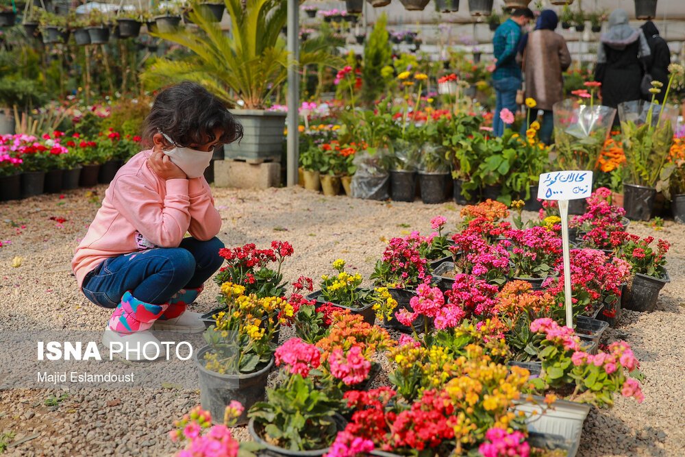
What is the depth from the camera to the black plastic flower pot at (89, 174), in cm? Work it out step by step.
Edge pixels: (89, 164), (89, 187)
True span parallel to the image plane ≈ 23.7 cm
Span in the image = 187 - 164 = 23 px
Focal length ≈ 650 px
Distance = focal length · true span / span in the image = 650 · 23.7 / 23 = 669.8 cm
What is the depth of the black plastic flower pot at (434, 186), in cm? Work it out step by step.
Edge pixels: (433, 173), (433, 204)
True span parallel to the image plane ≈ 28.5 cm
Span in the image = 204 - 173 = 31 px
Distance = focal length · true span / span in the image = 650 · 28.5 / 31 = 597.6 cm
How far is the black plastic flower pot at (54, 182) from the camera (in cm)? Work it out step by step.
Edge pixels: (53, 169), (53, 193)
True span parallel to the image plane ≈ 23.2 cm
Span in the image = 193 - 169 = 24 px
Distance = focal length · true span / span in the image = 650 · 23.2 / 24 = 628.3 cm
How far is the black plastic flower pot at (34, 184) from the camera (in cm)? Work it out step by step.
Edge pixels: (32, 171), (32, 196)
True span parallel to the image plane ≈ 23.6 cm
Span in the image = 196 - 171 = 25 px
Distance = focal length · true span / span in the image = 650 · 23.6 / 25 = 613.6 cm
